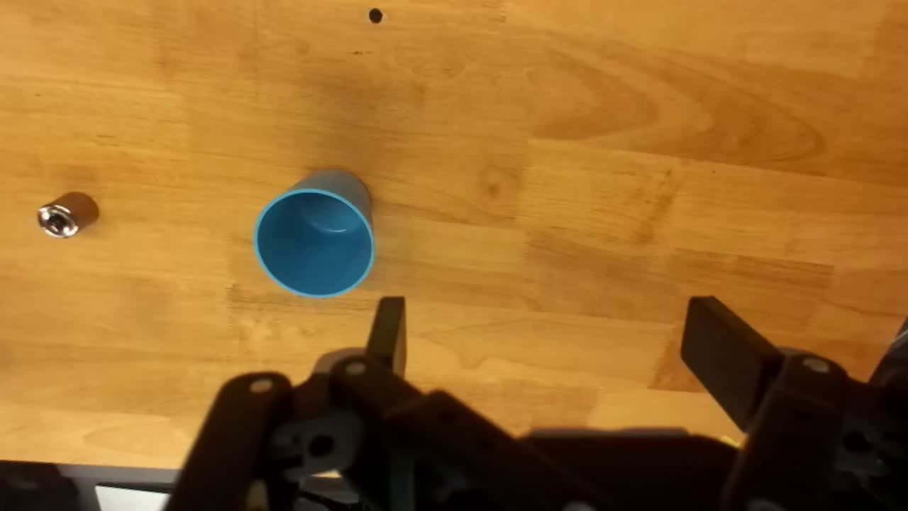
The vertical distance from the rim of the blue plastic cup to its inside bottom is 7.9 cm.
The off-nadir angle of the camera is 26°.
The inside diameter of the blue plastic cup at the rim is 7.2 cm.
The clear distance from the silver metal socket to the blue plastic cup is 14.4 cm.
